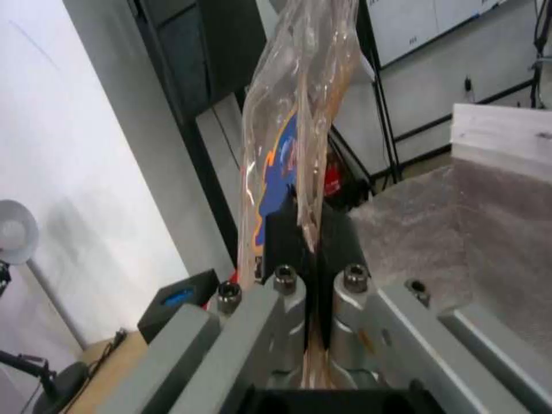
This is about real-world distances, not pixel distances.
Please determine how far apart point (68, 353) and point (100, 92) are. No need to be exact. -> 77 cm
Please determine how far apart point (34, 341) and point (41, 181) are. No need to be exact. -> 48 cm
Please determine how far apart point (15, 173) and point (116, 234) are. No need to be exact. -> 33 cm
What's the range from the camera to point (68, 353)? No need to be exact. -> 101 cm
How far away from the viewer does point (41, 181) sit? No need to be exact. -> 82 cm
